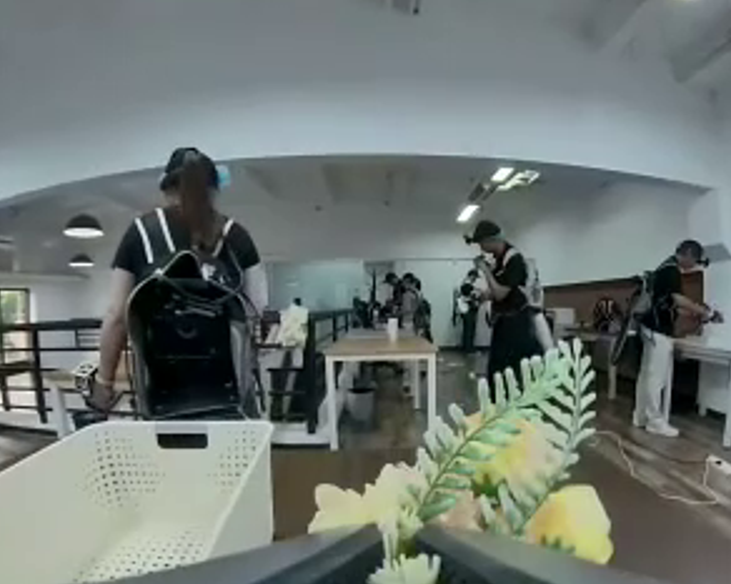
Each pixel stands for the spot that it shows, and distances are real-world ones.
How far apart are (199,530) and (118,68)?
3.75m

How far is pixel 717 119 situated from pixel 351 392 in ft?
14.00

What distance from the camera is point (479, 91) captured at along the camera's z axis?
2700 mm

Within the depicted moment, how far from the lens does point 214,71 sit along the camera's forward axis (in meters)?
2.77

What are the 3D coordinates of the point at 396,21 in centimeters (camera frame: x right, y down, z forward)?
(20.0, -215.5, 273.0)

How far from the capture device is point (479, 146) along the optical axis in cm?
268.0

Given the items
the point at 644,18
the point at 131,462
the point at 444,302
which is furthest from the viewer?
the point at 444,302

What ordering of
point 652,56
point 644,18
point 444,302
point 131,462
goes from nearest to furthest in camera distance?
point 131,462 → point 644,18 → point 652,56 → point 444,302

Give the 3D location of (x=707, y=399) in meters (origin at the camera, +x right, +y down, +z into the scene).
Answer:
(3.188, 0.929, 2.617)

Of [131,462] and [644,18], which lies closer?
[131,462]

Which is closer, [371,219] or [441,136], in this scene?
[441,136]

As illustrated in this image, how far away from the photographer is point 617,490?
46.6 cm

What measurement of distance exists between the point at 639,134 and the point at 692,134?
60.8 cm

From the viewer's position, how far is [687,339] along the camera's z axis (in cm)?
262.7

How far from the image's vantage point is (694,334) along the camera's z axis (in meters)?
2.72

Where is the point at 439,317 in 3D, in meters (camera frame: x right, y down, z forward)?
(1.025, 0.339, 5.191)

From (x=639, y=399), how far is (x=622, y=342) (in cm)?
84.9

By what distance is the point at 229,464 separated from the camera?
1.451 ft

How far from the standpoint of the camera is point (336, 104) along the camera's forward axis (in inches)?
107.97

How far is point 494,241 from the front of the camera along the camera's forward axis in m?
2.60

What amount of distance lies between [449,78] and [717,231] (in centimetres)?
264.2

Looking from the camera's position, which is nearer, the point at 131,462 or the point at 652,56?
the point at 131,462

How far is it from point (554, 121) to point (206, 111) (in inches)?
105.18
